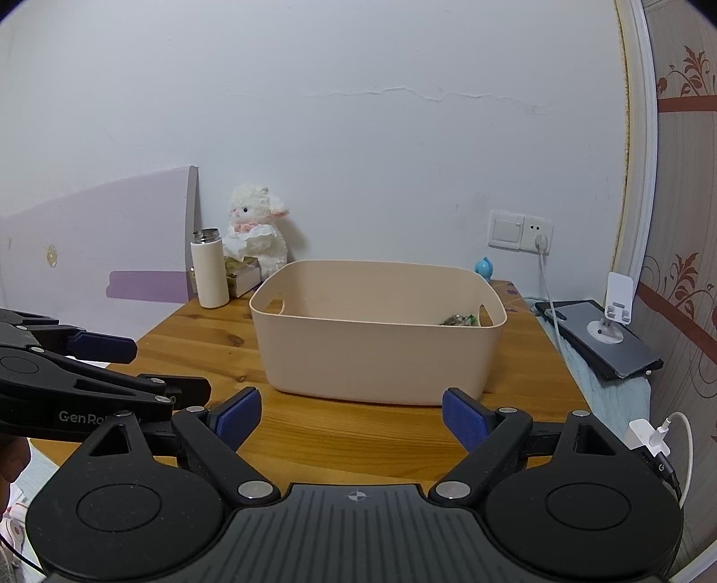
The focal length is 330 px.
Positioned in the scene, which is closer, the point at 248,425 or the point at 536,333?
the point at 248,425

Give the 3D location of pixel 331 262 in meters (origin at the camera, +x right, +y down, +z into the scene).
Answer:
(-0.044, -0.082, 0.517)

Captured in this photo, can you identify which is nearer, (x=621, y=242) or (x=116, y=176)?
(x=621, y=242)

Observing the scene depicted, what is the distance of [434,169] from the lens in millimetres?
731

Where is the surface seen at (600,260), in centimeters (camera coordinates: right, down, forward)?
(67.9, -15.3, 75.4)

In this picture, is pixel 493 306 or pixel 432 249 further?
pixel 432 249

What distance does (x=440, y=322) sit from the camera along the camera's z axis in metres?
0.531

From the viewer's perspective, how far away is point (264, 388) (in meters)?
0.417

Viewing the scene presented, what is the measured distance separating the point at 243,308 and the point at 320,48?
651 mm

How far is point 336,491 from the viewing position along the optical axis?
5.8 cm

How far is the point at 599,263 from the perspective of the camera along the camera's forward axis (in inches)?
29.85

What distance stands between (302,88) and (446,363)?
2.386 feet

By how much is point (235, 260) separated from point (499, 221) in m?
0.637

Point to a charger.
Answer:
[649,438]

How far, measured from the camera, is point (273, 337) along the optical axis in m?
0.356

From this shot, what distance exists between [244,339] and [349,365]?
0.247 m

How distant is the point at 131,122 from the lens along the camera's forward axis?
73.3 cm

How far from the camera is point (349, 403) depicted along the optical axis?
1.301ft
